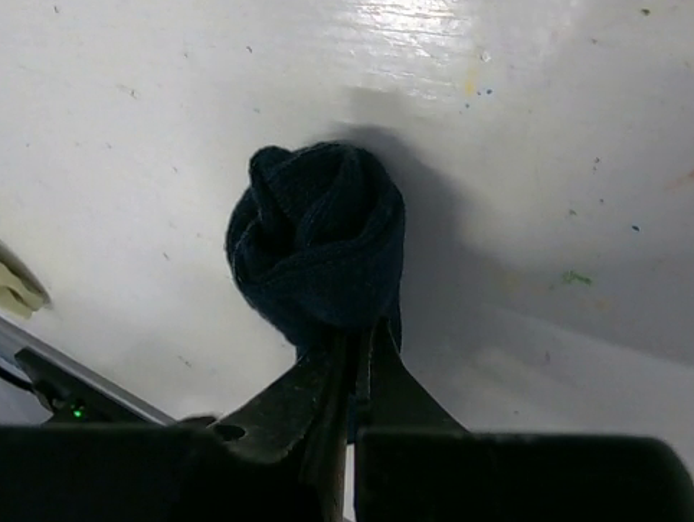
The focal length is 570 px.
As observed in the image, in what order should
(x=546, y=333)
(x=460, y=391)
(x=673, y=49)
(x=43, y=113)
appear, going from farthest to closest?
(x=43, y=113)
(x=460, y=391)
(x=546, y=333)
(x=673, y=49)

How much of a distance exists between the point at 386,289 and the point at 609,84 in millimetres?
66

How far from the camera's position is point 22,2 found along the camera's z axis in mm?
188

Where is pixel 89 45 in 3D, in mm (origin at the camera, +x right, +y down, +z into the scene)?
(-81, -68, 181)

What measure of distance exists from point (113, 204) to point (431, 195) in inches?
6.11

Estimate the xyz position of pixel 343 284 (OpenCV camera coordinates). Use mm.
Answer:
(-1, 5, 130)

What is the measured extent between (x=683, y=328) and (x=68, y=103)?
21.0 centimetres

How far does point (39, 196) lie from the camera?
0.278m

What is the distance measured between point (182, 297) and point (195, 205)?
0.068m

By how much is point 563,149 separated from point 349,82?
0.169ft

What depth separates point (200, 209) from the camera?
0.203 m

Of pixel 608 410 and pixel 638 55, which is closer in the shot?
pixel 638 55

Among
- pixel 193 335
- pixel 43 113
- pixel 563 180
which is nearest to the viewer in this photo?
pixel 563 180

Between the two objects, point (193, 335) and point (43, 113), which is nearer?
point (43, 113)

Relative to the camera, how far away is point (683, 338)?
12.2cm

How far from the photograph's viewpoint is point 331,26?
0.126m

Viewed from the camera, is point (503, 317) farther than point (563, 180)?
Yes

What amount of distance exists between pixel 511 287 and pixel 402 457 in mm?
115

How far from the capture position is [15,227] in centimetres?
32.6

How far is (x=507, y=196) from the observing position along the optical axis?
126 mm

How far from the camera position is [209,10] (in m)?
0.144

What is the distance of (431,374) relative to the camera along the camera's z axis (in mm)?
184

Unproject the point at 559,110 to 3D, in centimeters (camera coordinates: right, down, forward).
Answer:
(4.1, -2.9, 10.7)
